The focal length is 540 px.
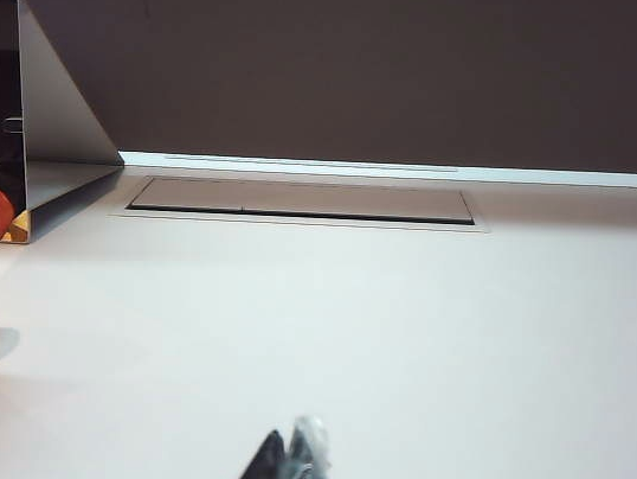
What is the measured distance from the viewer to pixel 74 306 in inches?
16.37

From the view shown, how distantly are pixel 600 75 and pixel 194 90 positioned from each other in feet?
1.57

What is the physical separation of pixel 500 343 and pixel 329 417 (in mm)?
143

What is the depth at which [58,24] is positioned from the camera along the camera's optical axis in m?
0.62

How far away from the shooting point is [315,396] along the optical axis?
1.091 ft

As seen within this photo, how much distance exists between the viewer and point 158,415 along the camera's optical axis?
317mm

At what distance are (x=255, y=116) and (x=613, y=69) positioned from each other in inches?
16.74

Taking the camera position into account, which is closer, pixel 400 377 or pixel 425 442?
pixel 425 442

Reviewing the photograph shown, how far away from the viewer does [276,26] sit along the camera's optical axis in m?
0.61

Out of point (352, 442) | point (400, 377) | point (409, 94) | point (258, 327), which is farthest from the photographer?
point (409, 94)

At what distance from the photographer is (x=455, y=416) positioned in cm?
31.9

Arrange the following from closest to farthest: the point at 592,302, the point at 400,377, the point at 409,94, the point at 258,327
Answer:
the point at 400,377
the point at 258,327
the point at 592,302
the point at 409,94

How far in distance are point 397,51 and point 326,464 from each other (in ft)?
1.56

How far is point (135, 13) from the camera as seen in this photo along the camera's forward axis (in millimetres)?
609

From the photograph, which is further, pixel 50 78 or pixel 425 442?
pixel 50 78

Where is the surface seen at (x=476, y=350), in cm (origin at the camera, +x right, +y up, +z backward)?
(11.0, -7.7, -37.4)

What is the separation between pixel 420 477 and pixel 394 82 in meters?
0.47

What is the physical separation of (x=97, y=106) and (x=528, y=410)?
583 millimetres

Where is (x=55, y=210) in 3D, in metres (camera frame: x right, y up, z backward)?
(-0.271, 0.030, -0.567)

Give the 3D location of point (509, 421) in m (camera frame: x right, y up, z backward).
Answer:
(0.113, -0.107, -0.316)

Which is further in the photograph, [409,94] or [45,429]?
[409,94]

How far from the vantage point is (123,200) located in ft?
1.96

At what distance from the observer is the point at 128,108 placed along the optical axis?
2.173 ft
